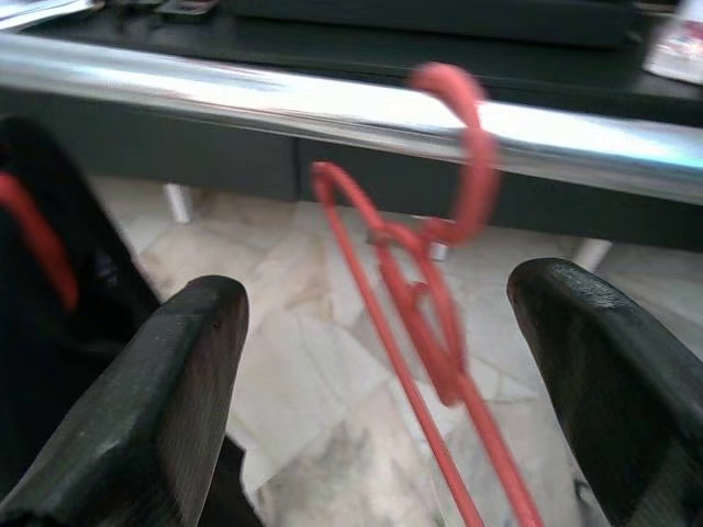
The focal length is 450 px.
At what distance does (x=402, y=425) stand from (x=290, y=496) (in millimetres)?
258

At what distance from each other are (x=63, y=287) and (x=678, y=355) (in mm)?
392

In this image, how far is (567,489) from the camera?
33.71 inches

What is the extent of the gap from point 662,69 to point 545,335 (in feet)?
3.06

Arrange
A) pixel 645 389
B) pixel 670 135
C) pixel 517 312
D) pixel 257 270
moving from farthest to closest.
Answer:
pixel 257 270 → pixel 670 135 → pixel 517 312 → pixel 645 389

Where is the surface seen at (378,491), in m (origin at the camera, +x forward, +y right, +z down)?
(0.837, 0.042, 0.431)

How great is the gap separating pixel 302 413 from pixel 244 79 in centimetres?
86.9

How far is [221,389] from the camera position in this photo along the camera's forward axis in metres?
0.08

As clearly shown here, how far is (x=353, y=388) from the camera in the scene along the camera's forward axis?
961mm

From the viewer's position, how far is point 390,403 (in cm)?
94.7

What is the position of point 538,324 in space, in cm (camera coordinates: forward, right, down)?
(8.8, 3.6, 1.2)

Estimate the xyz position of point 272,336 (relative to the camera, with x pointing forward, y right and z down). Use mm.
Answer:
(1030, -191, 171)

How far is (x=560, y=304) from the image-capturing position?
0.08m

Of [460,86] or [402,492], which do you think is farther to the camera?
[402,492]

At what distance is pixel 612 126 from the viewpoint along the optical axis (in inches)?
4.82

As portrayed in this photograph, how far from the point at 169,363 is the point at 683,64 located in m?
0.98

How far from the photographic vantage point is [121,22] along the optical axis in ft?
2.82

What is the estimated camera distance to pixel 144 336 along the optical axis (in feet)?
0.23

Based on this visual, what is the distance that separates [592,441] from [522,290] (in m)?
0.03

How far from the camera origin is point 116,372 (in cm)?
6.2

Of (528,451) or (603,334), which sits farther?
(528,451)

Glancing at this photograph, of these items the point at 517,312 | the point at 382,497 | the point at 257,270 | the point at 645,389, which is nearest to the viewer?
the point at 645,389

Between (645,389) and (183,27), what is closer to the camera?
(645,389)
